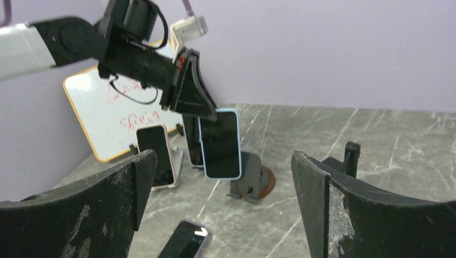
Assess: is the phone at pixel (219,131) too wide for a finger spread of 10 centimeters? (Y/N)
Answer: N
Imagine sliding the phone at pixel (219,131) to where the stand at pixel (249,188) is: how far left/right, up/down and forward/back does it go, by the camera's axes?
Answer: right 6.0 centimeters, down 11.8 centimeters and forward 3.8 centimeters
